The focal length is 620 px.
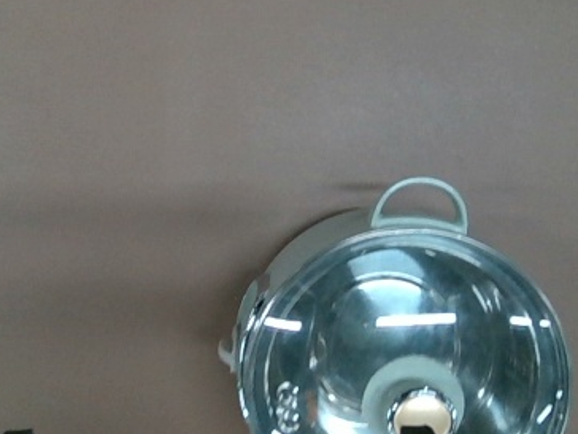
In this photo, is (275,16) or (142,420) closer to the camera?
(275,16)

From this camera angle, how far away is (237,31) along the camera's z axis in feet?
1.828

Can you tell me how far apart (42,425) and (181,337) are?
0.167 m

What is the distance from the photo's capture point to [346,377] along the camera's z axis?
0.529 metres

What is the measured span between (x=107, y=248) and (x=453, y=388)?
33.5 centimetres

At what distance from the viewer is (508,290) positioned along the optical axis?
45.6 cm

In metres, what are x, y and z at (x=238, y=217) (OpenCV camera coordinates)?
(-0.047, 0.000, 0.575)

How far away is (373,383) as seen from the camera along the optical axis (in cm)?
42.2

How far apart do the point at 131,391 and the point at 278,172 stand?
10.08 inches

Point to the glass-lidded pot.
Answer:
[407, 380]

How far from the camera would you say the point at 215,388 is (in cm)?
59.1

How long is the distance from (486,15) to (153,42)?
30.3cm

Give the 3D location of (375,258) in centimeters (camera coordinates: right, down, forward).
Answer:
(7.3, 3.5, 52.7)

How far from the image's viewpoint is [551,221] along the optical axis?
578 millimetres

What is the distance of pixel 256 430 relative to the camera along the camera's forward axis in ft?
1.498

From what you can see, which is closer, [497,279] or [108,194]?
[497,279]

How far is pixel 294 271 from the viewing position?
18.32 inches

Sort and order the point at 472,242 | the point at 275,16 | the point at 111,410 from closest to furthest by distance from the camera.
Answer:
the point at 472,242
the point at 275,16
the point at 111,410
